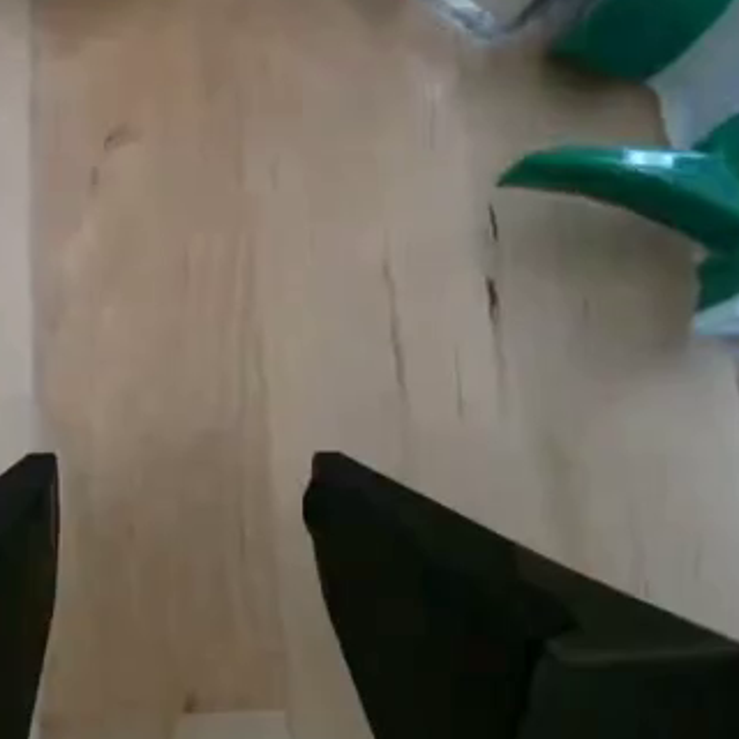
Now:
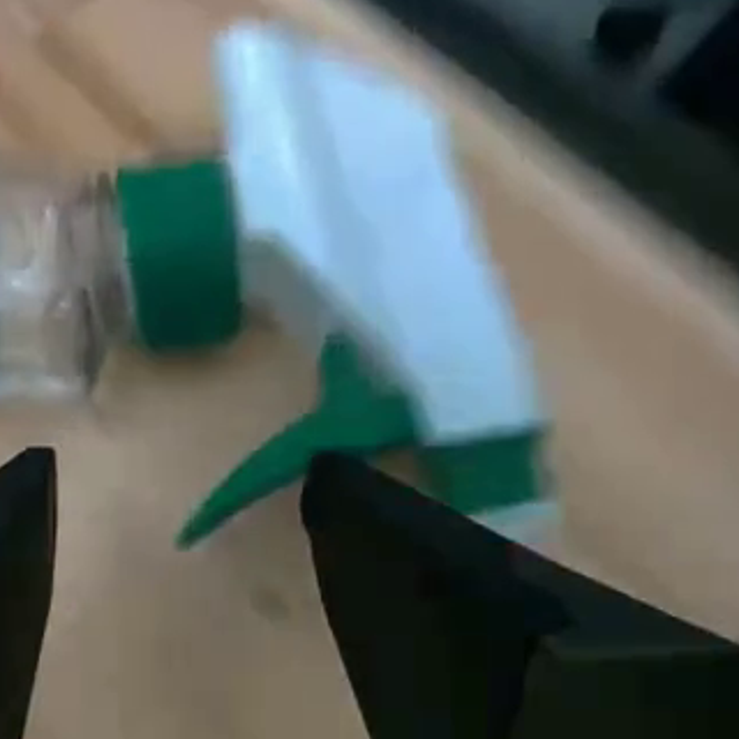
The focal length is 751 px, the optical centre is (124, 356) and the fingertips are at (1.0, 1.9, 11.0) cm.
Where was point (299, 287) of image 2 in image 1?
out of view
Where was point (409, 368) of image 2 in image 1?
out of view
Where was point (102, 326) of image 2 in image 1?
[551, 1]
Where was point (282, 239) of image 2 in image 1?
out of view
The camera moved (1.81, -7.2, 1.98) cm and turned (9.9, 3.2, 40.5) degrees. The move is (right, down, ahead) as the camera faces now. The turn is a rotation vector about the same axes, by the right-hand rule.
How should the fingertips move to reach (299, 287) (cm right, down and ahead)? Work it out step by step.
Same point in image 1: out of view, so can't triangulate
Depth by eye ≈ 12.0 cm
Right of the camera = (x - centre x) * depth / focal length = (299 - 124) * 12.0 / 751 = 2.8 cm
Down from the camera = (y - centre y) * depth / focal length = (287 - 356) * 12.0 / 751 = -1.1 cm
Offset = (right, down, depth) - fingertips = (2.8, -1.1, 12.0) - (1.0, 1.9, 11.0) = (1.8, -3.0, 1.0) cm
Would the fingertips close on that exact spot? no
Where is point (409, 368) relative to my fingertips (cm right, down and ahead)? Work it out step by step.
Same point in image 1: out of view, so can't triangulate
Depth by eye ≈ 11.1 cm
Right of the camera = (x - centre x) * depth / focal length = (409 - 124) * 11.1 / 751 = 4.2 cm
Down from the camera = (y - centre y) * depth / focal length = (368 - 356) * 11.1 / 751 = 0.2 cm
Offset = (right, down, depth) - fingertips = (4.2, 0.2, 11.1) - (1.0, 1.9, 11.0) = (3.2, -1.7, 0.1) cm
Would the fingertips close on that exact spot? maybe
